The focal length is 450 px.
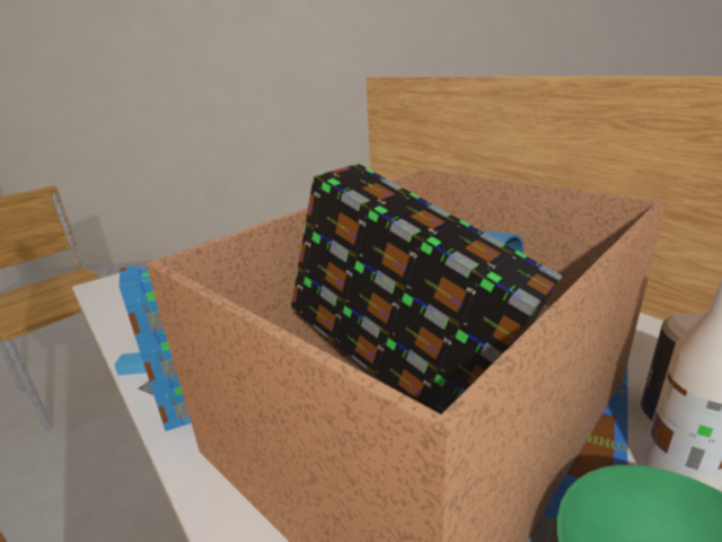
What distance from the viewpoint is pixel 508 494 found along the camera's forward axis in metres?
0.295

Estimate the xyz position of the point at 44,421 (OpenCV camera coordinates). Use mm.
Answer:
(-1255, 597, 1791)

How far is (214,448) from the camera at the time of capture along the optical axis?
1.431ft

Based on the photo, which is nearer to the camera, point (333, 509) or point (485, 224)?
point (333, 509)

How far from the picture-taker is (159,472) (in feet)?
1.508

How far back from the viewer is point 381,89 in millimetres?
1111

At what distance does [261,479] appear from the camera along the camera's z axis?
37.7 centimetres

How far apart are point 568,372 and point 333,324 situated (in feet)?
0.685

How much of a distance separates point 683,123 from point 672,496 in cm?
53.0

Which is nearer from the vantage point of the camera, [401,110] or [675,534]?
[675,534]

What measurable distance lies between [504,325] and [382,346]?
0.400ft

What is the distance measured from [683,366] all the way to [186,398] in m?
0.437

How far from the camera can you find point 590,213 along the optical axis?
0.501 m

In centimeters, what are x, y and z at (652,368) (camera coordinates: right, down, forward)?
(30.5, 10.2, 47.3)

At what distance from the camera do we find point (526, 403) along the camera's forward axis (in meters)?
0.272

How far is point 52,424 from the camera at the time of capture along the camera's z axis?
72.66 inches

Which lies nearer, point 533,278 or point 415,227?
point 533,278
